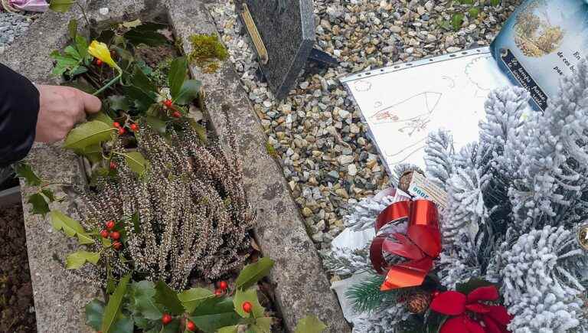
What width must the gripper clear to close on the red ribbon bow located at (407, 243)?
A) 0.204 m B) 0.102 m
B
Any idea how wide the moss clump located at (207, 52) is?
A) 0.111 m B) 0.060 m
B
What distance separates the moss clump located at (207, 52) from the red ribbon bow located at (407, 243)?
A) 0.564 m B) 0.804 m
A
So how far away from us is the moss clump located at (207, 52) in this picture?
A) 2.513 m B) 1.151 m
B
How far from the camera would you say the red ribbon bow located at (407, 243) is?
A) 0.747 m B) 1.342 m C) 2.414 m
A
